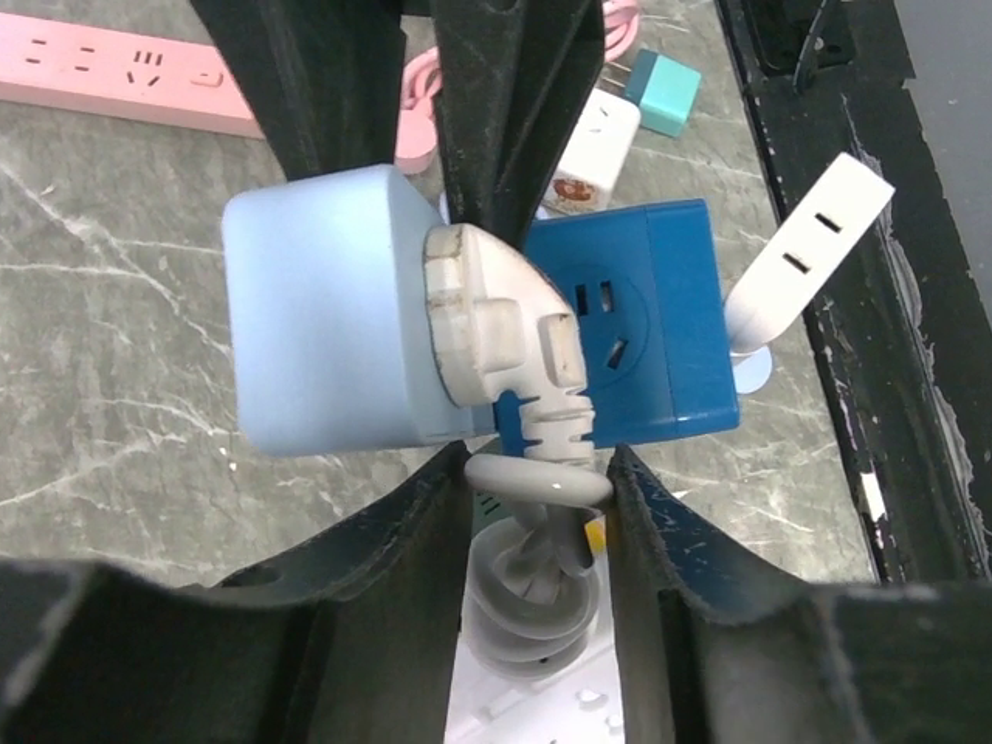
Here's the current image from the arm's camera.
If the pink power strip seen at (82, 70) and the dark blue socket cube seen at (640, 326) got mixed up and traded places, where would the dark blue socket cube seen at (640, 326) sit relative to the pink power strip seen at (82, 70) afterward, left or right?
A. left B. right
A
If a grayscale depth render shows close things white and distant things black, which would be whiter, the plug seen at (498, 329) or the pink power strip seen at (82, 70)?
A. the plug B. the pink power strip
A
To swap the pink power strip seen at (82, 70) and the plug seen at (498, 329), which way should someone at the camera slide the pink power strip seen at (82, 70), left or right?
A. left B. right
B
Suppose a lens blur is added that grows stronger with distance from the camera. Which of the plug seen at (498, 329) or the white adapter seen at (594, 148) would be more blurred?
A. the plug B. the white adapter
B
